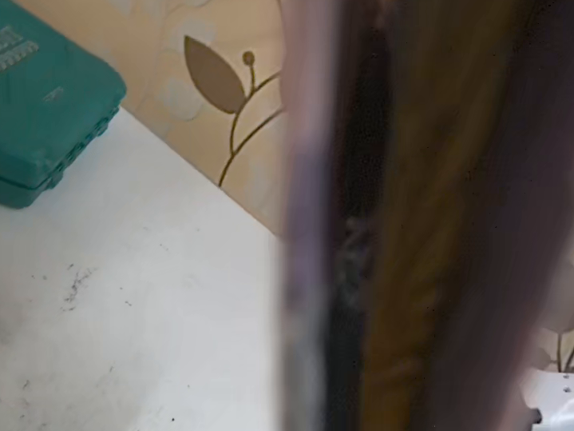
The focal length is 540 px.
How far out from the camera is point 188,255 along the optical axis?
567mm

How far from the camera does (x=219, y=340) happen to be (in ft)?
1.628

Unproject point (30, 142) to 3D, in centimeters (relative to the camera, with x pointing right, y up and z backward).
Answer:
(-21.1, 5.2, -46.5)

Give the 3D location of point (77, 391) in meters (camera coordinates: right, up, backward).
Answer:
(-0.149, -0.119, -0.374)

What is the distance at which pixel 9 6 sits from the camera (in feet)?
2.012

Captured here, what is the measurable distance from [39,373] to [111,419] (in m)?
0.058

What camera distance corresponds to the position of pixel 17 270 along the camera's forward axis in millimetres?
426

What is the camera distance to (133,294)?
0.478 metres

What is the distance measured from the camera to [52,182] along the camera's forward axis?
50.0cm

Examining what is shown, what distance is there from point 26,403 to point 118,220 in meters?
0.228

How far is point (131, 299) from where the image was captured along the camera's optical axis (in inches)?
18.57

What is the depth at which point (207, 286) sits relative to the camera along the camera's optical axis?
21.54 inches

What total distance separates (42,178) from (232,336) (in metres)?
0.210

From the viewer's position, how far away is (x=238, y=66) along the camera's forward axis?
0.749m

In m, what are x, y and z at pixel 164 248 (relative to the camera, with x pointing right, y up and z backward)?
(-0.125, -0.035, -0.554)
